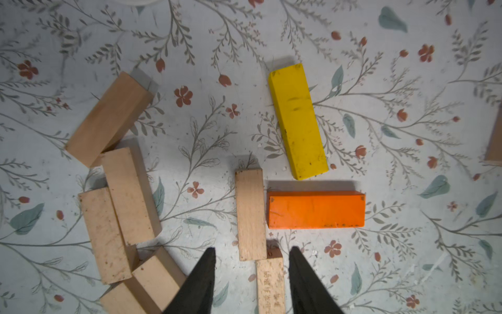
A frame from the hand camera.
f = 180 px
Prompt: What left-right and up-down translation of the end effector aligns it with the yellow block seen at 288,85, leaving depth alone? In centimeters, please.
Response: Right 3.1 centimeters, then up 7.0 centimeters.

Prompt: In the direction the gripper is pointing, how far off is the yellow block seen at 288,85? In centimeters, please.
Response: About 9.3 centimeters.

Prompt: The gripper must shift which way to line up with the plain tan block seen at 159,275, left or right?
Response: Left.

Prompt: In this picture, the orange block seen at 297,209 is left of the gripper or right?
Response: Right.

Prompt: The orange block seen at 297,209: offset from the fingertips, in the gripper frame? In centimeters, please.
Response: Right 4.0 centimeters, then down 2.1 centimeters, then forward 5.5 centimeters.

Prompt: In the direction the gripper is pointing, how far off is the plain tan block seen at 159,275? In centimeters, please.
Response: About 2.8 centimeters.

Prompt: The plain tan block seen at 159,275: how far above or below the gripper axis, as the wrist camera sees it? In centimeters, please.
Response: Down 6.3 centimeters.

